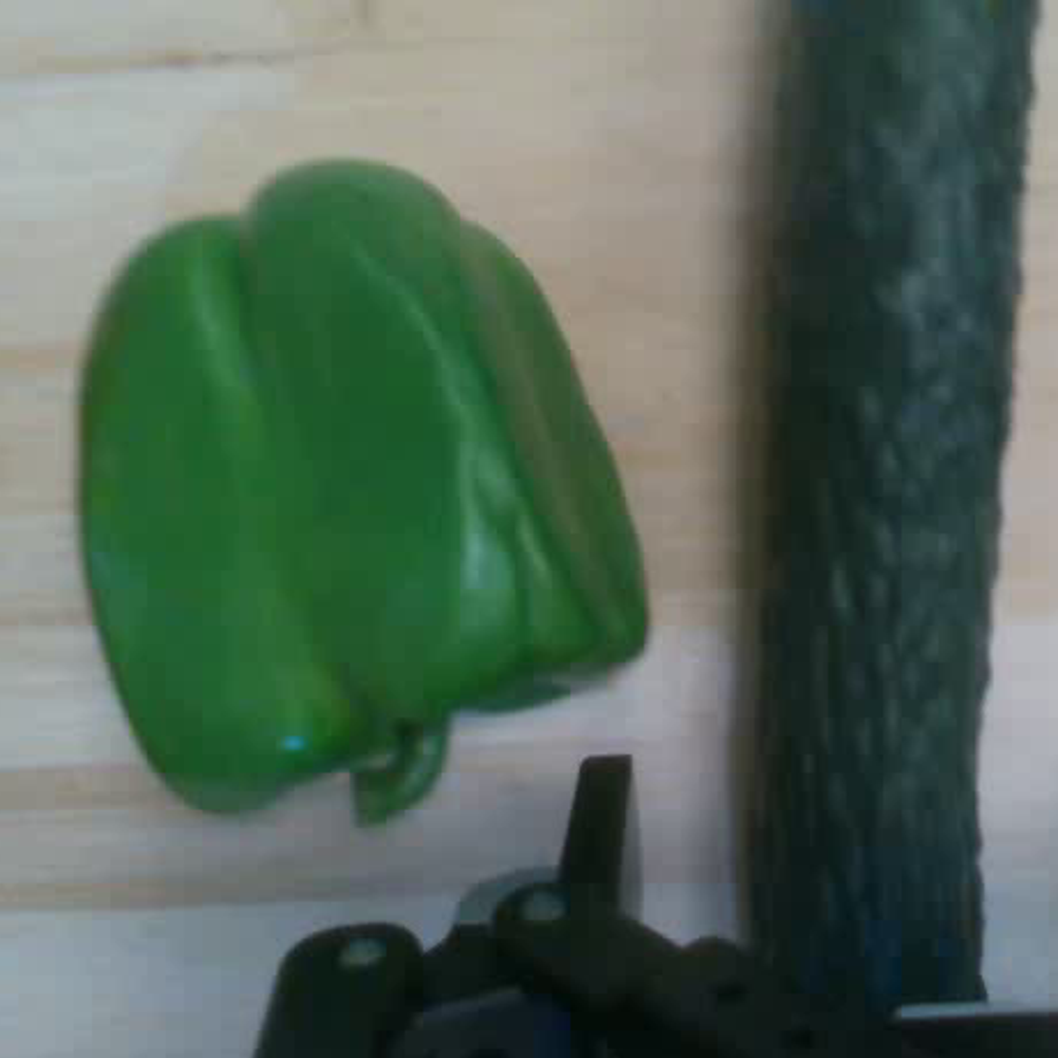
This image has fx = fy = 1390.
(1) Can I get the width of the bell pepper (cm)? Return JSON.
Solution: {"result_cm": 7.7}
(2) need distance the cucumber located at (891, 458) to the bell pepper located at (339, 484)
Measure in cm. Return JSON.
Solution: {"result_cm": 7.7}
